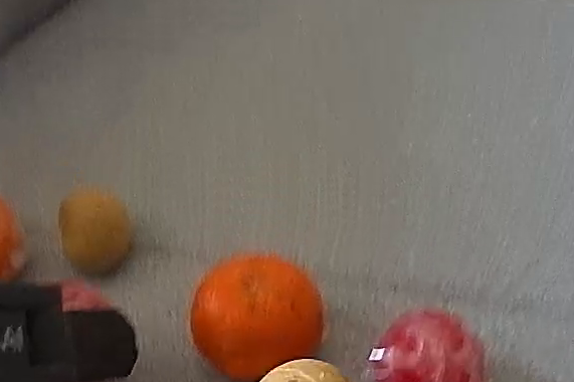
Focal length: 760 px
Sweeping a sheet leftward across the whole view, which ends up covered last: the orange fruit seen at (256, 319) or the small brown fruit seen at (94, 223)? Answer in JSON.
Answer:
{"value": "the small brown fruit"}
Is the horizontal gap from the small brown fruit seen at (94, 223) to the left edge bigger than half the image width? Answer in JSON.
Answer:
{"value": "no"}
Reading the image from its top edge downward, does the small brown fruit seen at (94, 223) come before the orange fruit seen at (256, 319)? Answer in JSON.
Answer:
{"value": "yes"}
